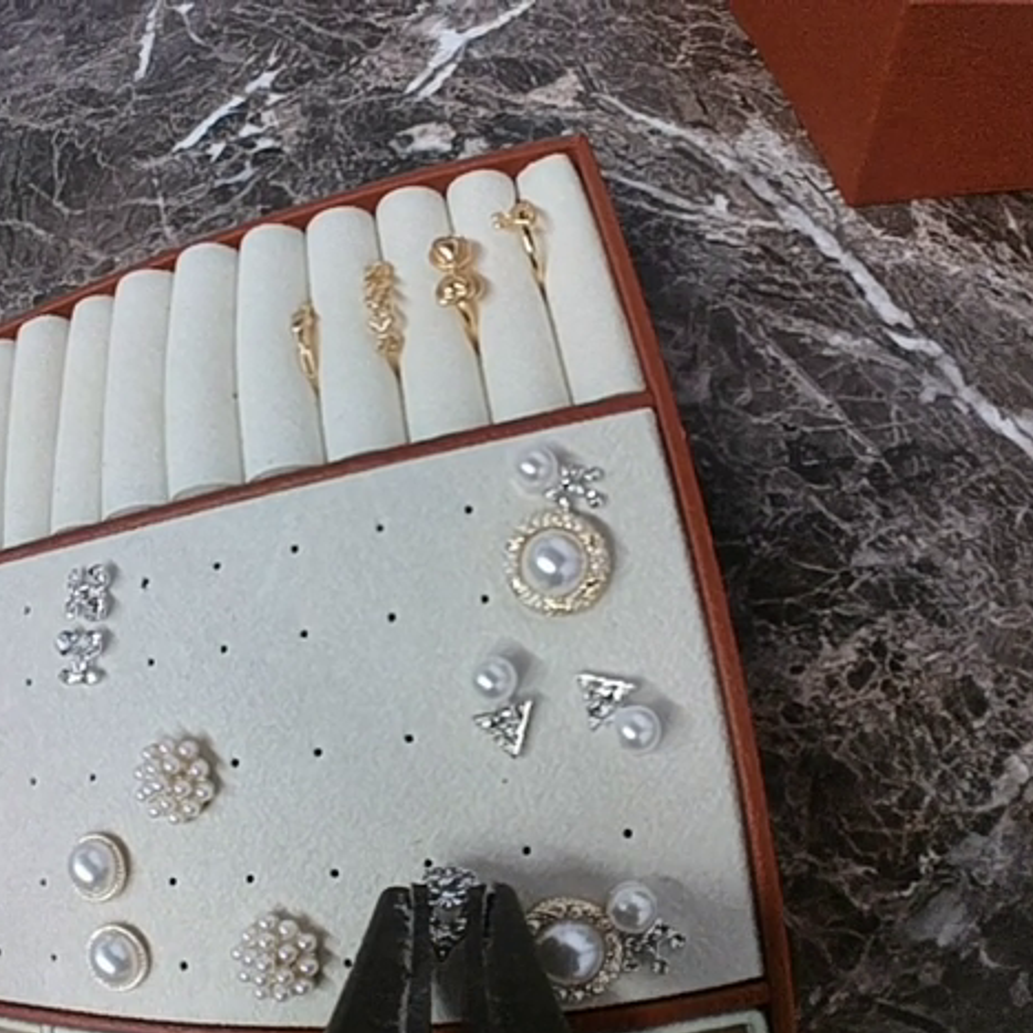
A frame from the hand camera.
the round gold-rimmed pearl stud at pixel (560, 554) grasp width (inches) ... 0.6
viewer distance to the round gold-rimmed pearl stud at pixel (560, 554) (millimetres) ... 109
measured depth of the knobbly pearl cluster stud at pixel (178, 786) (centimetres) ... 11.1
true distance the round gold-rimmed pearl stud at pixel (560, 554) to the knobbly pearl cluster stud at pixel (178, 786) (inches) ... 2.7
